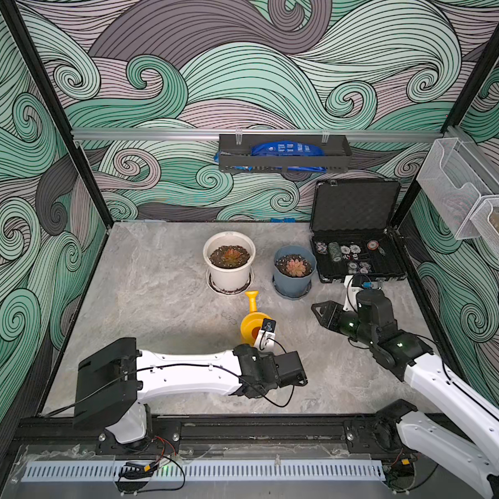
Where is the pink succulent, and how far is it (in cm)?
(292, 265), 96.5 cm
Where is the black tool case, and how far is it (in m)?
(350, 237), 1.138 m
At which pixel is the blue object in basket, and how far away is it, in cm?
(280, 148), 94.3 cm
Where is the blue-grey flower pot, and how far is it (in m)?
(290, 287), 0.982 m
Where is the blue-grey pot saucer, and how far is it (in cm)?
(308, 290), 102.4 cm
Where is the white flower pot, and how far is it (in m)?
(229, 256), 0.980 m
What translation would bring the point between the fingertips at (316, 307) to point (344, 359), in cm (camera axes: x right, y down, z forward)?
9.8, 16.3, 6.3
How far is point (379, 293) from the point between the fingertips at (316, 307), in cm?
21.1
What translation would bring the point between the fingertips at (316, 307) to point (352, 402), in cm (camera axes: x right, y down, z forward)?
9.3, 24.9, -1.3
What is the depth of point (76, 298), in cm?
104.3
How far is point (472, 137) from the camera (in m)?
0.871
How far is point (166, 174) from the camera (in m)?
1.107
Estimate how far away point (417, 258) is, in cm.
114.3
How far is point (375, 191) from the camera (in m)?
1.073
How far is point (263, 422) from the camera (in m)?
0.778
